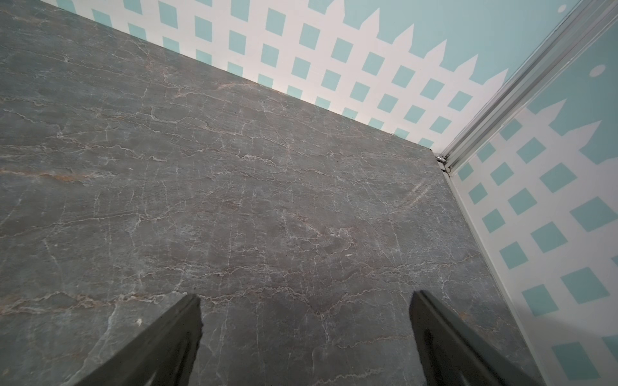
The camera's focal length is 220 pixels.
Need to know the nearer one: pixel (427, 361) or pixel (557, 233).
A: pixel (427, 361) B: pixel (557, 233)
A: pixel (427, 361)
Work out how far pixel (56, 151) is from the camera's viewpoint.
A: 537 mm B: 202 mm C: 329 mm
B: 202 mm
What depth would a depth sensor at the camera report for pixel (53, 348)?
A: 123 mm B: 214 mm
A: 123 mm
Estimate how far from the lens pixel (461, 70) is.
A: 166 mm B: 383 mm C: 252 mm D: 581 mm
B: 383 mm
Need depth of pixel (495, 38) from the camera.
A: 237 mm B: 350 mm C: 517 mm D: 161 mm
B: 350 mm
the depth at pixel (371, 281)?
A: 142 mm B: 327 mm C: 215 mm
C: 215 mm
In the actual world, pixel (53, 348) is how far from pixel (461, 70)?
A: 568 mm B: 293 mm
A: 568 mm
how far is it pixel (557, 233) to pixel (56, 151)
A: 591 mm B: 355 mm C: 1635 mm D: 983 mm
A: 591 mm
